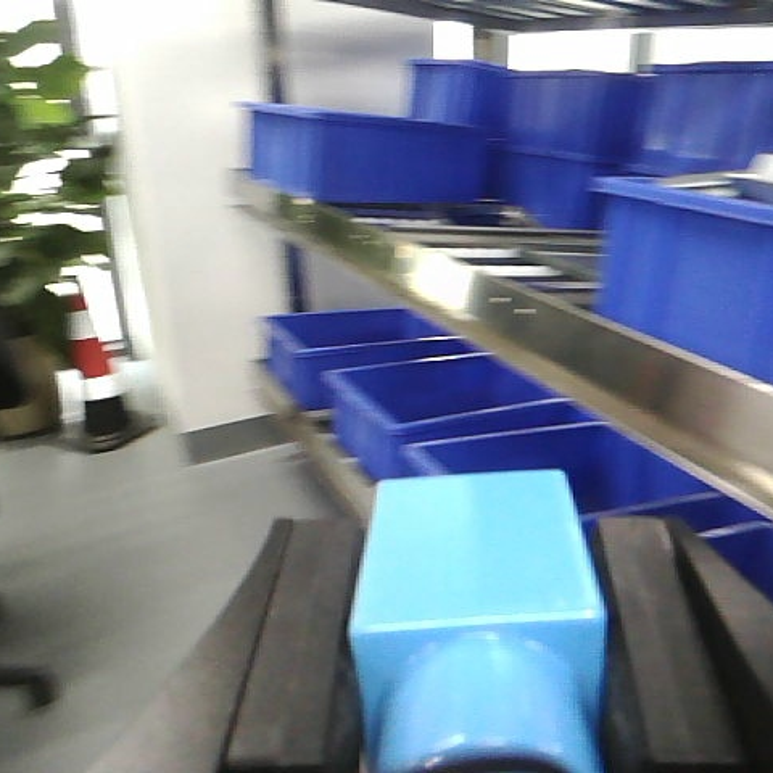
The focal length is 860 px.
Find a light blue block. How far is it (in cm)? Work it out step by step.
Position in the image: (479, 624)
Edge pixels: (350, 621), (604, 621)
Apparent span = 604 - 350 = 254 px
True span: about 2.8 cm
Depth = focal length * true span / apparent span = 860 * 2.8 / 254 = 9.5 cm
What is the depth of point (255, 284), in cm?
254.4
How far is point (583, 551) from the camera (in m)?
0.108
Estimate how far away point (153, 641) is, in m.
1.935
